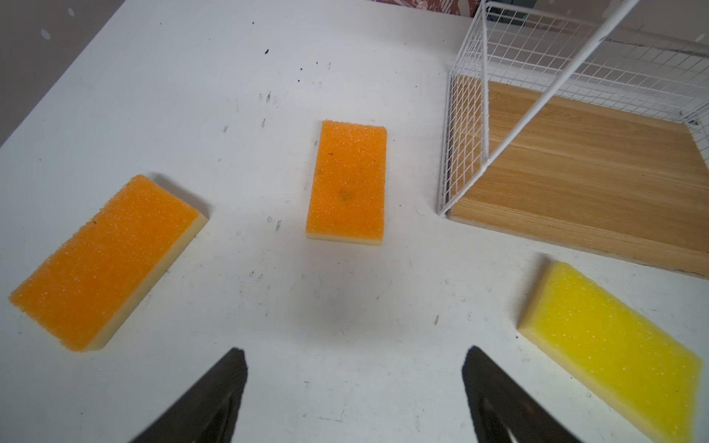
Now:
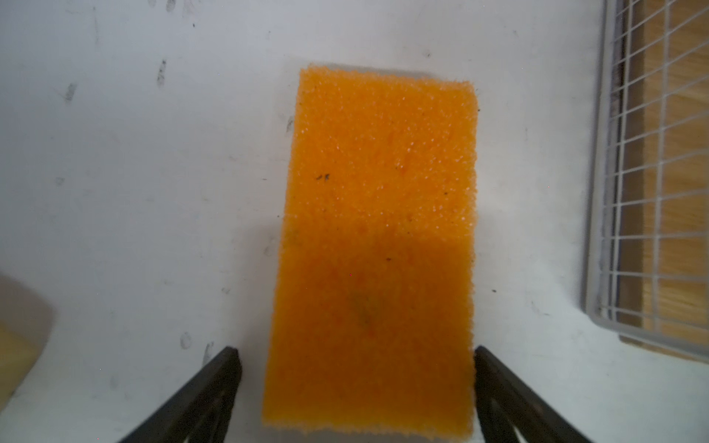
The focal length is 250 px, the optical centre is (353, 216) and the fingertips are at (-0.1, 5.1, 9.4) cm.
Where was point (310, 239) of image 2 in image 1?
[325, 172]
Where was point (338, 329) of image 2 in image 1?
[335, 202]
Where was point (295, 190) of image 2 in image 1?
[320, 157]
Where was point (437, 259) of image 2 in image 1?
[372, 181]
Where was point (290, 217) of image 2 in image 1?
[318, 165]
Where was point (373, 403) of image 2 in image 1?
[348, 226]
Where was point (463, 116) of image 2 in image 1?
[381, 137]
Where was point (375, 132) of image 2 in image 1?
[349, 141]
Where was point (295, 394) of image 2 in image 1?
[319, 222]
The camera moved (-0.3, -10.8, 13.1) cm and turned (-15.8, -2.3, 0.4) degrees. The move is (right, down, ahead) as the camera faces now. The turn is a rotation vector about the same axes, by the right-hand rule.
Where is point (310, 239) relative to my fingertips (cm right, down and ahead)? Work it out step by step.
Same point in image 1: (325, 172)
Lens distortion: small
With the camera's turn undone = (325, 172) rotated by (15.8, 2.3, -0.4) degrees = (332, 96)
Parallax in y = 96 - 239 = -143 px
Pixels from centre = 96 - 216 = -120 px
Depth = (focal length * move down - pixels from centre * move ahead) / parallax = (250 * (-10.8) - (-120) * 13.1) / (-143) = (-2700 - (-1572)) / (-143) = -1128 / (-143) = 7.9 cm
Right of the camera = (x - centre x) * depth / focal length = (310 - 353) * 7.9 / 250 = -1.4 cm
Down from the camera = (y - centre y) * depth / focal length = (239 - 216) * 7.9 / 250 = 0.7 cm
From the fingertips = (right, down, depth) - fingertips = (-1.4, 0.7, 7.9) - (-0.1, 5.1, 9.4) = (-1.3, -4.4, -1.5) cm
Would the fingertips close on that exact spot? no
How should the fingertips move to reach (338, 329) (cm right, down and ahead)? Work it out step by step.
Same point in image 1: (335, 202)
Lens distortion: small
With the camera's turn undone = (335, 202) rotated by (15.8, 2.3, -0.4) degrees = (344, 130)
Parallax in y = 130 - 329 = -199 px
Pixels from centre = 130 - 216 = -86 px
Depth = (focal length * move down - pixels from centre * move ahead) / parallax = (250 * (-10.8) - (-86) * 13.1) / (-199) = (-2700 - (-1126.6)) / (-199) = -1573.4 / (-199) = 7.9 cm
Right of the camera ≈ -0.5 cm
Down from the camera ≈ 3.4 cm
From the fingertips = (right, down, depth) - fingertips = (-0.5, 3.4, 7.9) - (-0.1, 5.1, 9.4) = (-0.4, -1.7, -1.5) cm
Would the fingertips close on that exact spot? no
